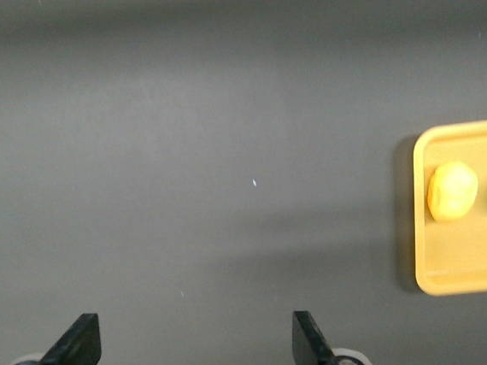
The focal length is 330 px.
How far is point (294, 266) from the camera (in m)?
0.56
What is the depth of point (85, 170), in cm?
53.8
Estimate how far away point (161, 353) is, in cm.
59.2
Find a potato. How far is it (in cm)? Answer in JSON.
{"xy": [452, 191], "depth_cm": 47.7}
